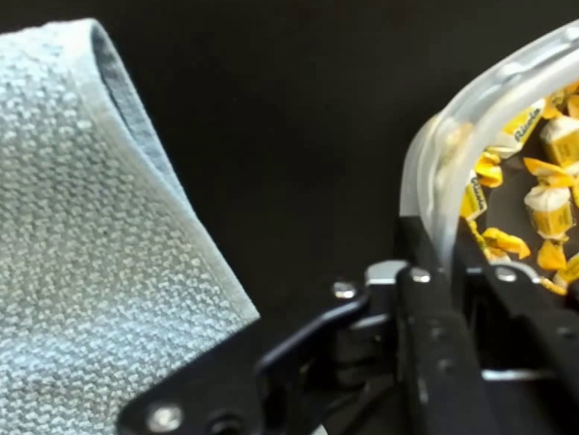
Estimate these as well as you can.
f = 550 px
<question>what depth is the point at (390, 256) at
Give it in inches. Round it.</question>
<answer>9 in</answer>
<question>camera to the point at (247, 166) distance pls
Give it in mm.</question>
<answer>197 mm</answer>
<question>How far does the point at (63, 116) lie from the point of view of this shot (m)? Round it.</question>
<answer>0.15 m</answer>
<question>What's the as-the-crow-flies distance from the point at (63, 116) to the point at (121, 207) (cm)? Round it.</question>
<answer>4 cm</answer>
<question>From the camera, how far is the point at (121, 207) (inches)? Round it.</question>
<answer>7 in</answer>
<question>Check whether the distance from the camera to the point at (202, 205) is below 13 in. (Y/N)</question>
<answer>Y</answer>
